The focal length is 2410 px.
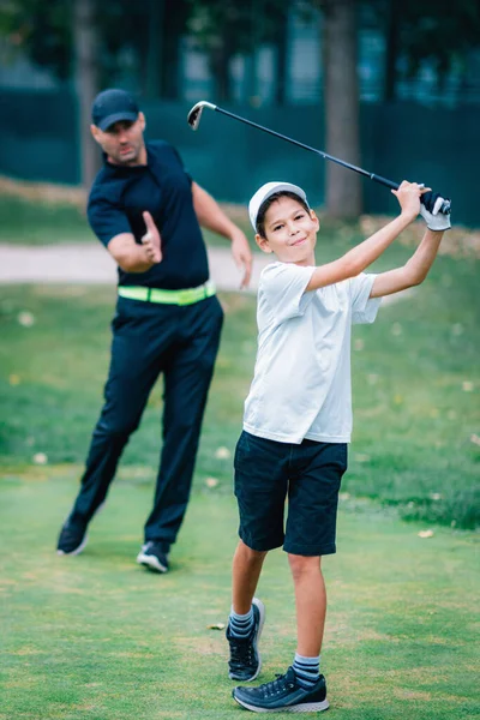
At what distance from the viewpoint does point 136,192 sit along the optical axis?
33.1ft

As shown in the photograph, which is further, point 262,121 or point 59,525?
point 262,121

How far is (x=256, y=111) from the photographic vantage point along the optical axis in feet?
136

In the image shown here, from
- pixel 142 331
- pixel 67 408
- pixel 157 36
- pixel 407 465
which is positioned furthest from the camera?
pixel 157 36

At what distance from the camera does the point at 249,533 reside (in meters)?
7.37

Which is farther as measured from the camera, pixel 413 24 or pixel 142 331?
pixel 413 24

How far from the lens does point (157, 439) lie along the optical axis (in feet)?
50.0

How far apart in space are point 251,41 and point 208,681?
39.9 meters

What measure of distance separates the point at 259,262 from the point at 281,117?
11.4 meters

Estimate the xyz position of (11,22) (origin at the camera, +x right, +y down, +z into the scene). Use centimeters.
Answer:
(-504, -745, 5308)

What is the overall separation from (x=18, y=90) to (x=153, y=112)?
8186mm

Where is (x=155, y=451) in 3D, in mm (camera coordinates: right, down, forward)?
(-516, 560, 14670)

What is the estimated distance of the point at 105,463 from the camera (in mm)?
10363

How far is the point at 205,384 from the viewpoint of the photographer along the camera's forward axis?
10.3 metres

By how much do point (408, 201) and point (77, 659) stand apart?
2023 millimetres

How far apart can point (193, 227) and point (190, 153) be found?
3342cm

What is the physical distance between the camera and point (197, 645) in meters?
8.17

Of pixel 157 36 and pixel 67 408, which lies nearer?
pixel 67 408

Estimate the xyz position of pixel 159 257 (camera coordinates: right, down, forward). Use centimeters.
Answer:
(-32, -40, 943)

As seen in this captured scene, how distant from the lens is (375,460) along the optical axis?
13.8 meters

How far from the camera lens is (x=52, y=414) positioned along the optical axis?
16575 mm

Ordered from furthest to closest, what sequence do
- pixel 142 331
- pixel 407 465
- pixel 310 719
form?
1. pixel 407 465
2. pixel 142 331
3. pixel 310 719

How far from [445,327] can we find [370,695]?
14916mm
